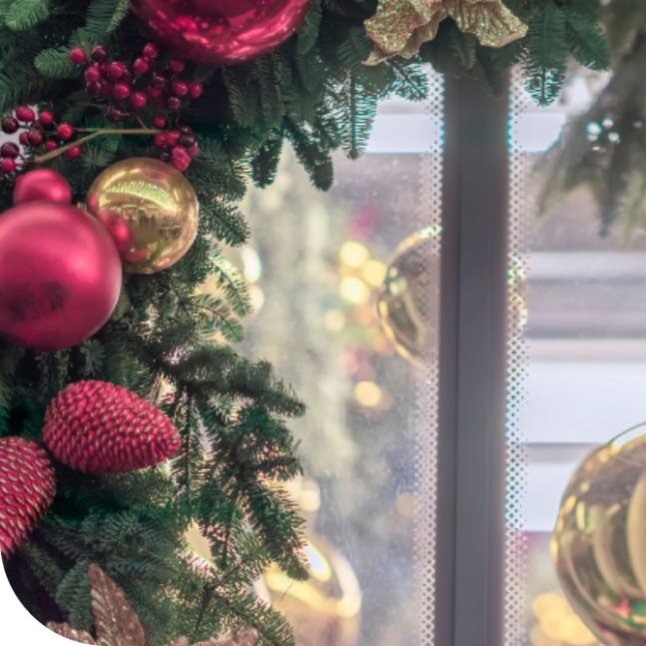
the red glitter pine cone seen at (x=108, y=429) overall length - 0.11 metres.
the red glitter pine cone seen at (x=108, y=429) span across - 0.07 metres.
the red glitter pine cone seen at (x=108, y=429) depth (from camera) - 1.33 metres.
